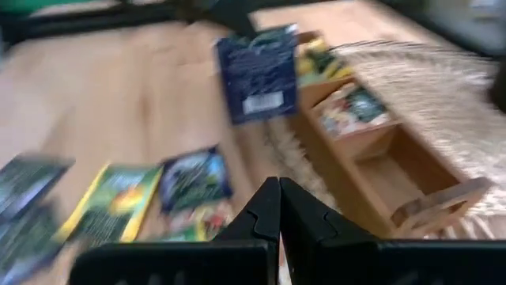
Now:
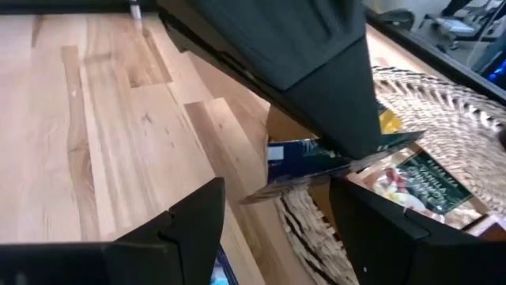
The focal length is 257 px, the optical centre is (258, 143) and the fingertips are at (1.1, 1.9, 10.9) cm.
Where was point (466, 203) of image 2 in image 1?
[384, 114]
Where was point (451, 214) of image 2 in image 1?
[372, 121]
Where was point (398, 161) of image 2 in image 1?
[345, 93]
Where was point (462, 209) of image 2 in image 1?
[380, 117]
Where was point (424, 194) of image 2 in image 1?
[358, 111]
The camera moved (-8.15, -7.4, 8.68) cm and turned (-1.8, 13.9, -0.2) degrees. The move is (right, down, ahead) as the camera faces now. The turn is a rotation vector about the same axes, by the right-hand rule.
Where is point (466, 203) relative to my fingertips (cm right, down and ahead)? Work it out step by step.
In image 1: (384, 114)
Lens distortion: small
With the camera's turn undone = (384, 114) rotated by (1.8, -13.9, 0.2) degrees = (314, 109)
Disparity in x = 314 - 466 = -152 px
Pixels from centre = 314 - 258 = 56 px
Depth = (focal length * move right - pixels from centre * move ahead) / disparity = (257 * (-8.15) - 56 * 8.68) / (-152) = (-2094.55 - 486.08) / (-152) = -2580.63 / (-152) = 17.0 cm
Right of the camera = (x - centre x) * depth / focal length = (466 - 258) * 17.0 / 257 = 13.8 cm
Down from the camera = (y - centre y) * depth / focal length = (203 - 143) * 17.0 / 257 = 4.0 cm
From the fingertips = (right, down, depth) - fingertips = (13.8, 4.0, 17.0) - (1.1, 1.9, 10.9) = (12.7, 2.1, 6.1) cm
Between the fingers? no
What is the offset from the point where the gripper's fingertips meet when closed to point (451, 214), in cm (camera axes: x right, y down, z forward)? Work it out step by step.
In image 1: (372, 121)
Lens distortion: small
With the camera's turn undone = (372, 121) rotated by (1.8, -13.9, 0.2) degrees = (304, 115)
Disparity in x = 304 - 451 = -147 px
Pixels from centre = 304 - 258 = 46 px
Depth = (focal length * move right - pixels from centre * move ahead) / disparity = (257 * (-8.15) - 46 * 8.68) / (-147) = (-2094.55 - 399.28) / (-147) = -2493.83 / (-147) = 17.0 cm
Right of the camera = (x - centre x) * depth / focal length = (451 - 258) * 17.0 / 257 = 12.8 cm
Down from the camera = (y - centre y) * depth / focal length = (214 - 143) * 17.0 / 257 = 4.7 cm
From the fingertips = (right, down, depth) - fingertips = (12.8, 4.7, 17.0) - (1.1, 1.9, 10.9) = (11.7, 2.8, 6.1) cm
Between the fingers? no
